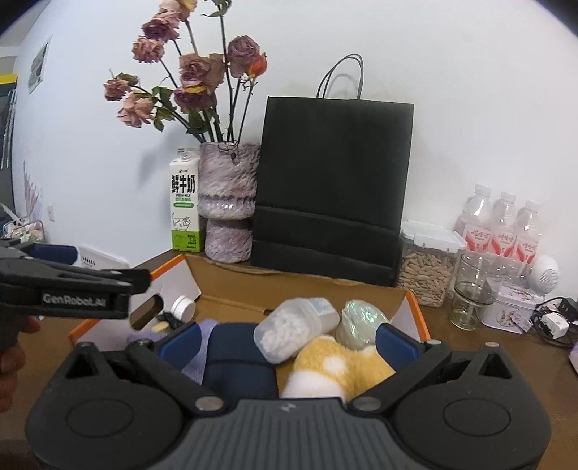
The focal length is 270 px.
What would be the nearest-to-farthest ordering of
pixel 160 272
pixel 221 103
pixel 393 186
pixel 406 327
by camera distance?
pixel 406 327 → pixel 160 272 → pixel 393 186 → pixel 221 103

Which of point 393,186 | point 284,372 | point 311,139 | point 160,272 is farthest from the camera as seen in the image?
point 311,139

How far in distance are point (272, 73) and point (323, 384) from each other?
570 millimetres

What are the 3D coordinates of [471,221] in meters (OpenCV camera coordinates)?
(0.330, -0.071, 0.403)

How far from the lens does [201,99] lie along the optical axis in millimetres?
361

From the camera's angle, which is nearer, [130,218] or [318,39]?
[318,39]

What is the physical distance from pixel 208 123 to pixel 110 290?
0.41m

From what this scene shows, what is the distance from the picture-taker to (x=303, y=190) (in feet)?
1.44

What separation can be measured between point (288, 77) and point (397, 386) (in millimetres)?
579

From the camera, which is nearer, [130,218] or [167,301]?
[167,301]

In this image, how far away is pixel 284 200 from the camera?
0.45 metres

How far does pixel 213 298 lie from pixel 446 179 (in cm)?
47.3

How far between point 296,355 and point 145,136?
29.29 inches

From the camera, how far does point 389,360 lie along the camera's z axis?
0.12 meters

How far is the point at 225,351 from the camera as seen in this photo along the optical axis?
10.04 inches

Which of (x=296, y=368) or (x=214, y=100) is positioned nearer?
(x=296, y=368)

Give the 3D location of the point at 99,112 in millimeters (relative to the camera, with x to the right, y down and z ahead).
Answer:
(-691, -540, 682)

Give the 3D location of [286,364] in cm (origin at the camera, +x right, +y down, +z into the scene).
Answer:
(-0.3, 10.5, 25.9)

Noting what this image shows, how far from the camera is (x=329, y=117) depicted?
15.16 inches

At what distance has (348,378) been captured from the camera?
0.21 metres

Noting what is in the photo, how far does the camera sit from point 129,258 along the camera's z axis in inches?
33.18

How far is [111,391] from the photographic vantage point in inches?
2.00

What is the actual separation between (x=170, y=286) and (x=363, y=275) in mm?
306
